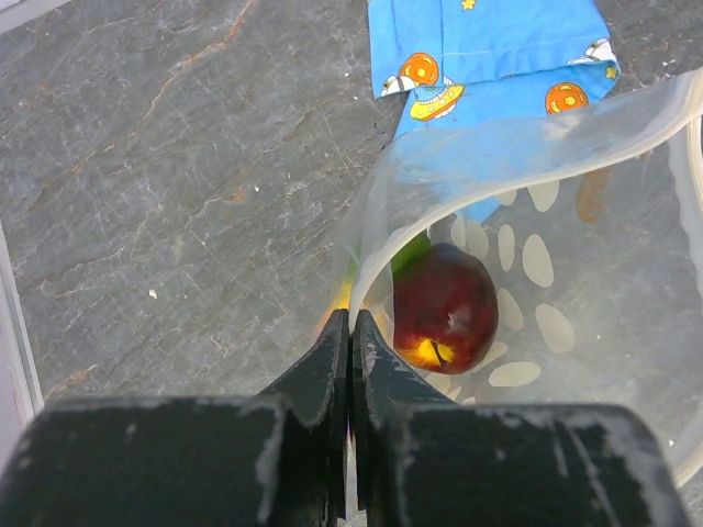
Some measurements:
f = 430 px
**Question:** Hey, which is nearer the camera, the spot at pixel (x=65, y=326) or the spot at pixel (x=524, y=93)?
**Answer:** the spot at pixel (x=524, y=93)

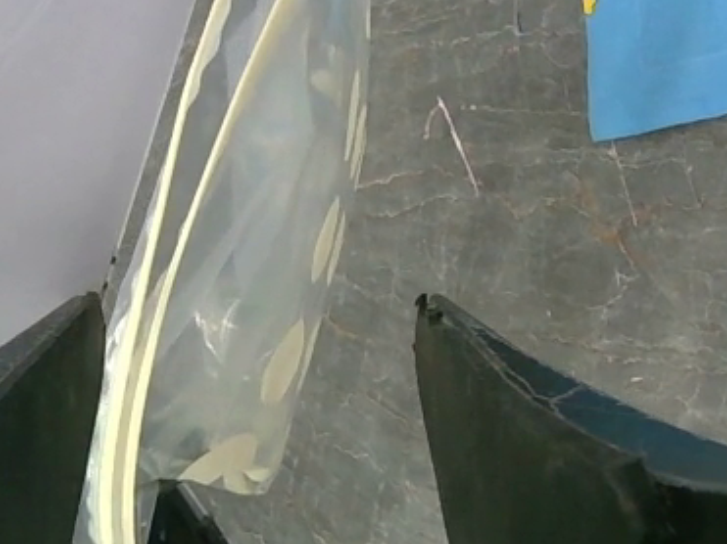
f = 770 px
**Question:** Hey, which is nearer the camera, the spot at pixel (x=437, y=400) or the spot at pixel (x=385, y=402)?
**Answer:** the spot at pixel (x=437, y=400)

